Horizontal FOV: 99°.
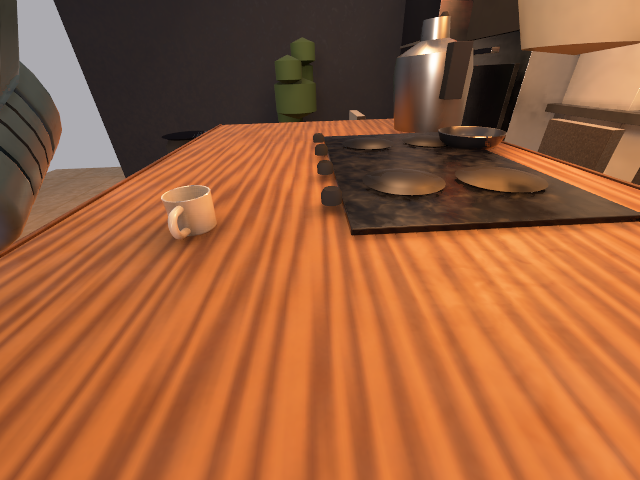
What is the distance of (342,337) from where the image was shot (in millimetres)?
246

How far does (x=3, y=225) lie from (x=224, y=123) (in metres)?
3.734

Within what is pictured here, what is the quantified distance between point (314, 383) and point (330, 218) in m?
0.282

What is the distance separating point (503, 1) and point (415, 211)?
2090mm

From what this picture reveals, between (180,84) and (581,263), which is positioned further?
(180,84)

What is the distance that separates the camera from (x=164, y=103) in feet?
10.791

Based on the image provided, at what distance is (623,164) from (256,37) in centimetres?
331.7

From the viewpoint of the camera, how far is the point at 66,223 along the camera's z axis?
46.2 cm

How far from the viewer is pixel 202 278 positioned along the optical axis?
0.324 metres

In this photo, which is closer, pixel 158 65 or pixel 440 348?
pixel 440 348

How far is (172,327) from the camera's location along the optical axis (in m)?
0.261

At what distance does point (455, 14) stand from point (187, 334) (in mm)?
2824

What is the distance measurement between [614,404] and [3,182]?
40.2 cm

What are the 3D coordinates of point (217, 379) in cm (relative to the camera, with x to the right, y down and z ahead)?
(-8.1, 11.0, 21.5)

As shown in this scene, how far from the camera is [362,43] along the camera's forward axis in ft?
10.104

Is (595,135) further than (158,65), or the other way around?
(158,65)

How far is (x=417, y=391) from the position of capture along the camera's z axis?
203mm

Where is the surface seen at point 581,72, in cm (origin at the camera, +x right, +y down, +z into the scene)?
(146.1, -93.6, 152.7)

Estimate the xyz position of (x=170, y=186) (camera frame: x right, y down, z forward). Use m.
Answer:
(-0.332, -0.119, 0.607)

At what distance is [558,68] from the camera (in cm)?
157.7

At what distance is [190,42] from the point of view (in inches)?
118.08

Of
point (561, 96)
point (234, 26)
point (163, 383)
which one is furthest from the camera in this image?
point (234, 26)

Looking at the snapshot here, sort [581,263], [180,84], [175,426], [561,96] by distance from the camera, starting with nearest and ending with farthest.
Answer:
[175,426], [581,263], [561,96], [180,84]
